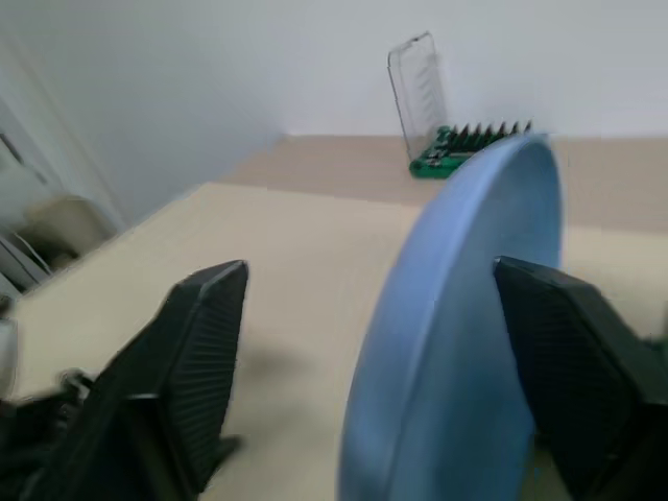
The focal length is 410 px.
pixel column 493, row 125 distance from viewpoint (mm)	569
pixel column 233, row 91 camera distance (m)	0.819
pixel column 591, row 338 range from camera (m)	0.064
